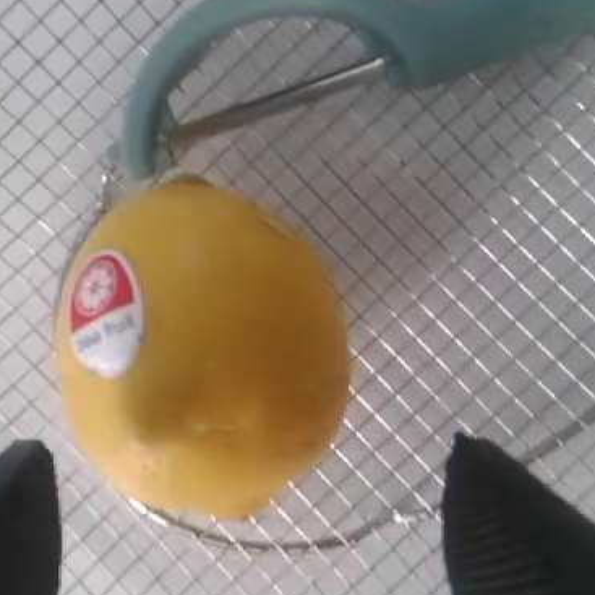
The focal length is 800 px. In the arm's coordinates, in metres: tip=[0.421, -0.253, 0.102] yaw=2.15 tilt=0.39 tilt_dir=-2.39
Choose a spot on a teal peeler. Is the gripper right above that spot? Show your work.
Teal peeler: at (487, 12)
Going straight down, the gripper lands at: (258, 471)
Offset right in the picture ≈ 0.047 m
Offset up in the picture ≈ 0.090 m
Picture right, in the arm's axes = (cos(yaw), sin(yaw)) = (cos(2.15), sin(2.15)) = (-0.547, 0.837)
Picture up, in the arm's axes = (-sin(yaw), cos(yaw)) = (-0.837, -0.547)
Move = offset right × picture right + offset up × picture up = 0.047 × (-0.547, 0.837) + 0.090 × (-0.837, -0.547) = (-0.101, -0.010) m
New position = tip + move = (0.421, -0.253) + (-0.101, -0.010) = (0.320, -0.263) m
Length of the move = √((-0.101)² + (-0.010)²) = 0.101 m
Lined up (within 0.02 m)? 0.101 ≥ 0.02, so no
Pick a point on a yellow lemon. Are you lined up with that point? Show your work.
Yellow lemon: at (203, 347)
Going straight down, the gripper lands at: (258, 471)
Offset right in the picture ≈ -0.009 m
Offset up in the picture ≈ 0.021 m
Picture right, in the arm's axes = (cos(yaw), sin(yaw)) = (cos(2.15), sin(2.15)) = (-0.547, 0.837)
Picture up, in the arm's axes = (-sin(yaw), cos(yaw)) = (-0.837, -0.547)
Move = offset right × picture right + offset up × picture up = -0.009 × (-0.547, 0.837) + 0.021 × (-0.837, -0.547) = (-0.013, -0.019) m
New position = tip + move = (0.421, -0.253) + (-0.013, -0.019) = (0.408, -0.272) m
Length of the move = √((-0.013)² + (-0.019)²) = 0.023 m
Lined up (within 0.02 m)? 0.023 ≥ 0.02, so no
